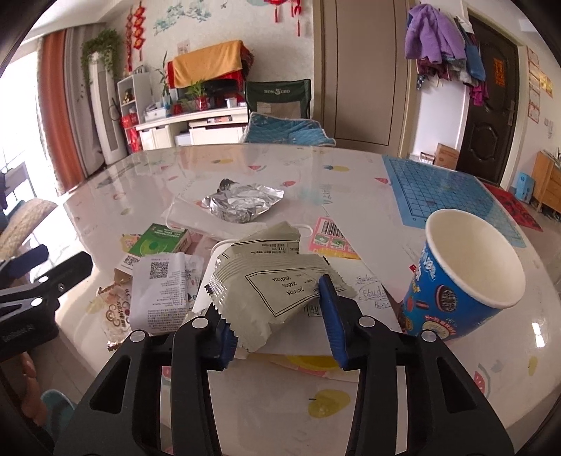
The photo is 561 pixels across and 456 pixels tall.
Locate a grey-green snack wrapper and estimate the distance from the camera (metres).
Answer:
(274, 291), 0.100 metres

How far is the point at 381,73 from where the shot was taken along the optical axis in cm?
144.4

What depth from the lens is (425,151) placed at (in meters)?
1.774

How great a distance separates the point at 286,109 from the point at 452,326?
1.323m

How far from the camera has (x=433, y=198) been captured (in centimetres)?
38.0

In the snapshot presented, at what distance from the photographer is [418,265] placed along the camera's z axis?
14.0 cm

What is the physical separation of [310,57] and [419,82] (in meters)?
1.053

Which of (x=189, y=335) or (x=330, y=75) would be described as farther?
(x=330, y=75)

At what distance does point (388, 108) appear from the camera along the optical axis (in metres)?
1.643

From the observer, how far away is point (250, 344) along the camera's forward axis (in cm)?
8.0

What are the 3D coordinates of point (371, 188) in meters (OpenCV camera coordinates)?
(0.178, -0.080, 0.403)

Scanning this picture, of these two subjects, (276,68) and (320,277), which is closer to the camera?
(320,277)

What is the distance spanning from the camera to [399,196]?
1.243 ft

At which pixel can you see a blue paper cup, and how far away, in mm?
[456,281], 88 mm

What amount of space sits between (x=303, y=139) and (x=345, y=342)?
114.2 centimetres

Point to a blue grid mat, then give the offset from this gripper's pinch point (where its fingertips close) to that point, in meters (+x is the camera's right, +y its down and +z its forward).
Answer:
[445,189], offset (0.400, -0.131, 0.285)

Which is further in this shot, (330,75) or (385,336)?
(330,75)

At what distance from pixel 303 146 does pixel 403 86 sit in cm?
173.4

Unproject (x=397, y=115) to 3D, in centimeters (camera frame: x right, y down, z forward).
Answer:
(110.3, -108.9, 165.3)

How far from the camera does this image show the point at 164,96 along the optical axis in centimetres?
187.8
